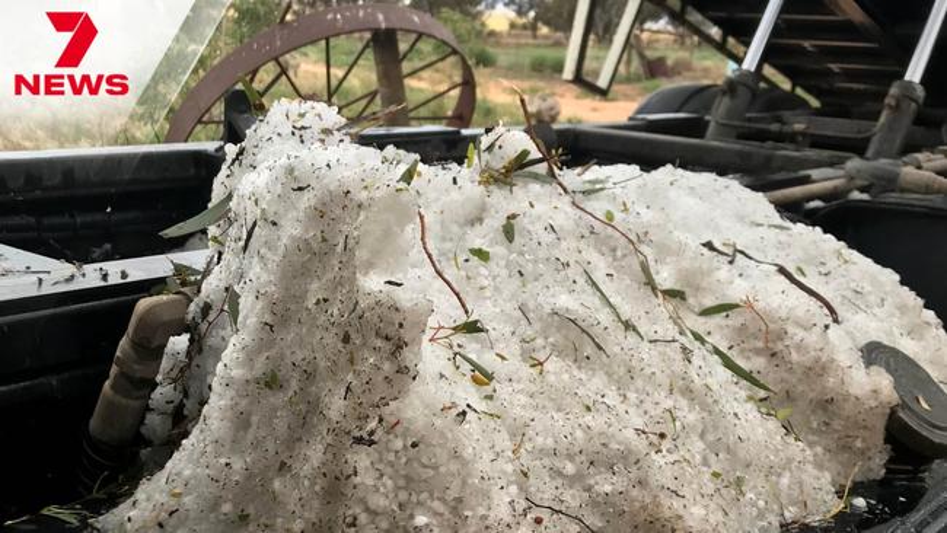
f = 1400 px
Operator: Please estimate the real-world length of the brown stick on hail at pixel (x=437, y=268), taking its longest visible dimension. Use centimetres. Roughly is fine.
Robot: 9 cm
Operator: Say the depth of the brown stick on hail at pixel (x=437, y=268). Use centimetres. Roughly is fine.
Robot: 109 cm
